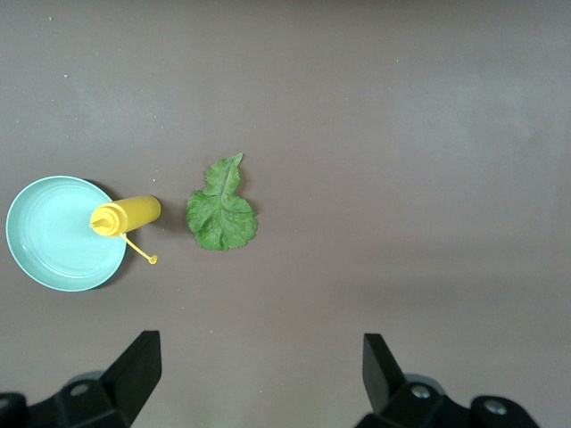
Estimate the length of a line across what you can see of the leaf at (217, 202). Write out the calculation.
Physical size ≈ 14.5 cm
Edges: (210, 167), (228, 249)
Size in the image = √((228 − 210)² + (249 − 167)²) = 84 px
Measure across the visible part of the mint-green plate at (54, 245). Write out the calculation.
Physical size ≈ 19.6 cm
Edges: (45, 179), (82, 289)
Size in the image = √((82 − 45)² + (289 − 179)²) = 116 px
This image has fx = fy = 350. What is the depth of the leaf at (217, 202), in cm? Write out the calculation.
Depth = focal length × physical size ÷ size in the image = 350 × 14.5 ÷ 84 = 60.4 cm
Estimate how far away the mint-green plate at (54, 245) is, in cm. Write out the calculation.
Depth = focal length × physical size ÷ size in the image = 350 × 19.6 ÷ 116 = 59.1 cm
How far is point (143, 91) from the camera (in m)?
0.569
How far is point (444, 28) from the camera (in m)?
0.566
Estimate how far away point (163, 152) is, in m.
0.585
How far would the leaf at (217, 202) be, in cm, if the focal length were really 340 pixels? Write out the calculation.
Depth = focal length × physical size ÷ size in the image = 340 × 14.5 ÷ 84 = 58.7 cm
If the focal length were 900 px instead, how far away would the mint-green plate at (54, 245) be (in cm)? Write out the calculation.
Depth = focal length × physical size ÷ size in the image = 900 × 19.6 ÷ 116 = 152.1 cm
